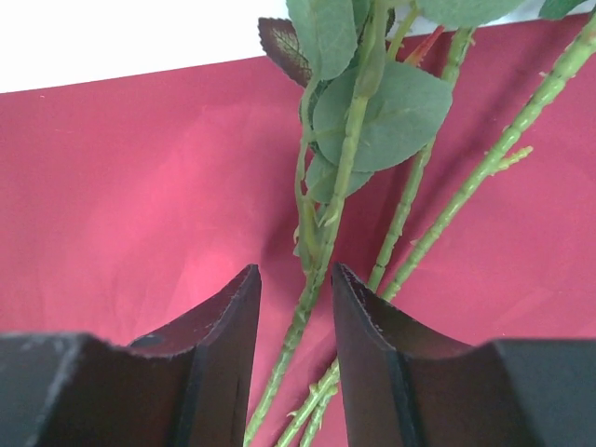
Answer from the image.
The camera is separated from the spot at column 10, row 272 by 18.3 cm.
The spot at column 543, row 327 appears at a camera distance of 14.3 cm.
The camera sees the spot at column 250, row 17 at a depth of 13.3 cm.
